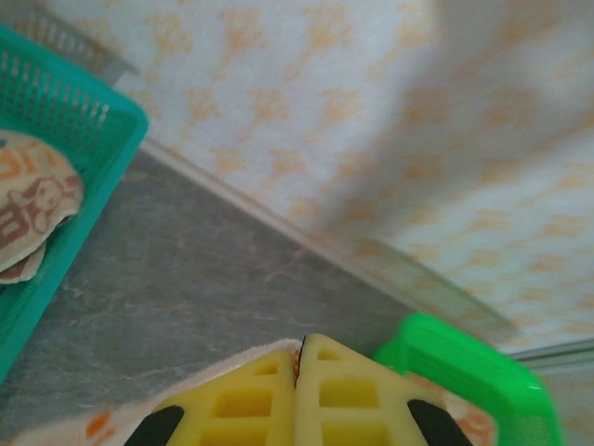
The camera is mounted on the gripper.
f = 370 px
Is the point at [213, 234] set back farther from the camera than the point at [126, 159]?
Yep.
Which is the more distant of the point at [261, 133] and the point at [62, 346]? Use a full sentence.
Checking the point at [261, 133] against the point at [62, 346], the farther from the camera turns out to be the point at [261, 133].
The point at [347, 202] is how far from the camera? Use a full sentence.
From the look of it, the point at [347, 202] is 0.578 meters from the camera.
Which lies at a shorter distance from the camera: the point at [83, 323] or the point at [224, 154]? Use a full sentence.
In the comparison between the point at [83, 323] and the point at [224, 154], the closer to the camera is the point at [83, 323].
dist the point at [83, 323] to the point at [347, 202]? Use a full sentence.
A straight line from the point at [83, 323] to the point at [347, 202] would be 0.388 meters long.
For the log: distance between the point at [213, 234] and the point at [224, 154]? Use a full sentence.
The distance of the point at [213, 234] from the point at [224, 154] is about 0.122 meters.
Give me the direct distance from the point at [62, 346] to the point at [126, 159]. Use a full sentence.
The point at [62, 346] and the point at [126, 159] are 0.205 meters apart.
